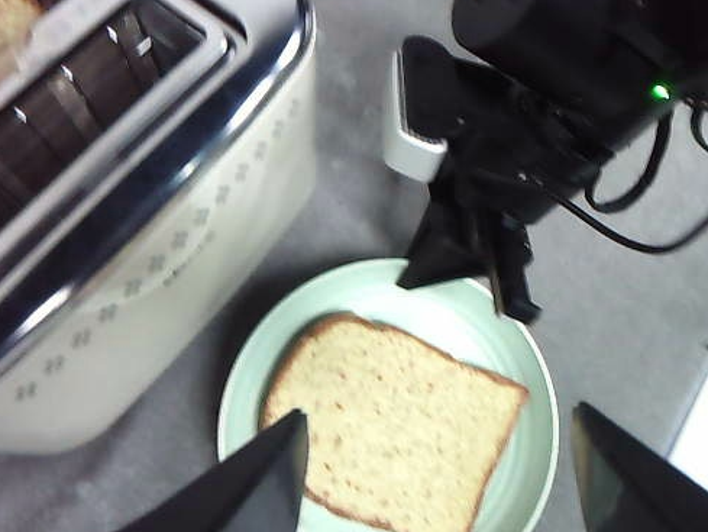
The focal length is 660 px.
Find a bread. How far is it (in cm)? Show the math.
Position in the image: (410, 424)
Edge pixels: (273, 381), (487, 480)
Size in pixels = √((487 - 273)² + (480 - 381)²) = 236 px
Actual size ≈ 13.9 cm
Depth = focal length · actual size / size in pixels = 660 · 13.9 / 236 = 38.9 cm
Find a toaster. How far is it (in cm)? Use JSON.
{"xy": [144, 157], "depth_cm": 25.1}
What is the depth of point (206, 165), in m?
0.261
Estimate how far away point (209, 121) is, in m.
0.261
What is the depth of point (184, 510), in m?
0.085
